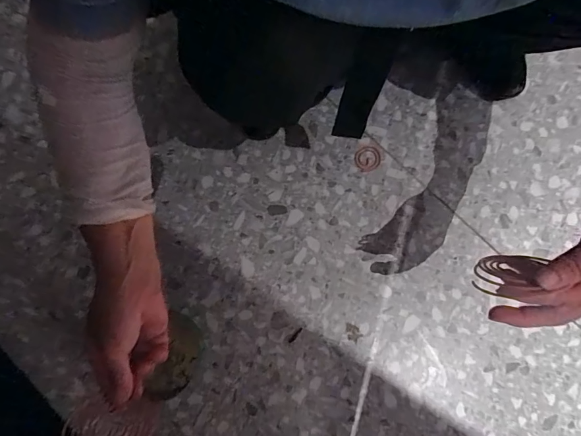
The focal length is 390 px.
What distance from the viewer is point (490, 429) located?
0.469 m

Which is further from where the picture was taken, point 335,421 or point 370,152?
point 370,152

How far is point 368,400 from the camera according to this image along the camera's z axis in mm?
475

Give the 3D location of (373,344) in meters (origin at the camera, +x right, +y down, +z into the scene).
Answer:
(0.104, 0.159, 0.489)

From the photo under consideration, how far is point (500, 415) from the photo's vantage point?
1.545ft

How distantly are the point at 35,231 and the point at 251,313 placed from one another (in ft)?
1.010

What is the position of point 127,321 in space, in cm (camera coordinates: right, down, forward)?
(-14.0, 8.9, 33.4)

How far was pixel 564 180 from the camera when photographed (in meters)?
0.517

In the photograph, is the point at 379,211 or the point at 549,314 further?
the point at 379,211

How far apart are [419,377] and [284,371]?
0.168 meters

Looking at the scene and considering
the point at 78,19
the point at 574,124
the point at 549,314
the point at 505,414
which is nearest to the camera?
the point at 78,19

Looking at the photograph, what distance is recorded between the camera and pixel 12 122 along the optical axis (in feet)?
1.773

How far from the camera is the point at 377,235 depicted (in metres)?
0.513

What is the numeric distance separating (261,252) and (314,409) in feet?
0.671

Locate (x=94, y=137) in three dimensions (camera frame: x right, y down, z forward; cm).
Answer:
(-14.8, -6.1, 29.3)

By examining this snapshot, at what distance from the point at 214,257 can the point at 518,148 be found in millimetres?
436

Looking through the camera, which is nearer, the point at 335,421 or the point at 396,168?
the point at 335,421

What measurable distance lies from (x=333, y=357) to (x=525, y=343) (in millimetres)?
238

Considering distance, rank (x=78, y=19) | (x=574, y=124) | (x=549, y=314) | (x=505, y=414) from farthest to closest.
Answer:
(x=574, y=124), (x=505, y=414), (x=549, y=314), (x=78, y=19)

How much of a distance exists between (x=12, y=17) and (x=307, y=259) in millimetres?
562

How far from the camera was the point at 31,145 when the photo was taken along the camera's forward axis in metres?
0.540

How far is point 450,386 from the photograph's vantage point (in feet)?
1.564

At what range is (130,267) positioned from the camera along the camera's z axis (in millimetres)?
327
